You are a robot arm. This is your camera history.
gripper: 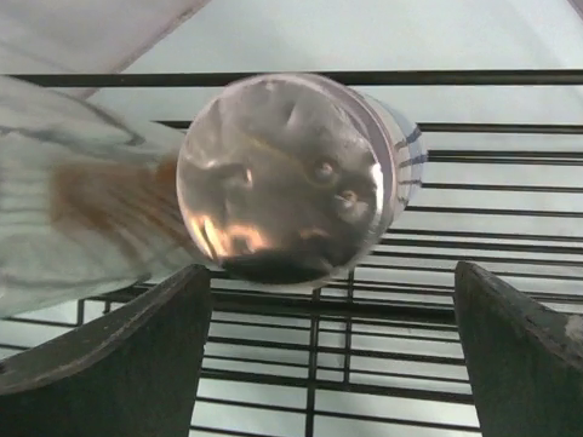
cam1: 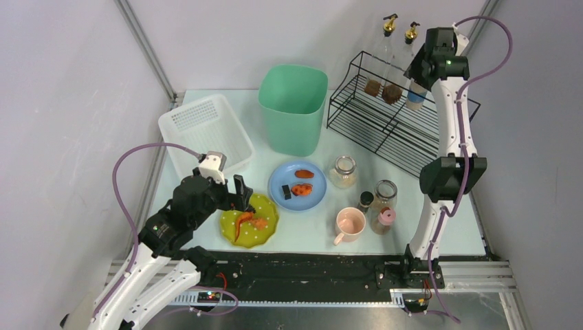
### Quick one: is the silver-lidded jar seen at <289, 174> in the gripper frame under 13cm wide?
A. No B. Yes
B

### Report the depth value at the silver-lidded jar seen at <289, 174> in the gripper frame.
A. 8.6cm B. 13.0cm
B

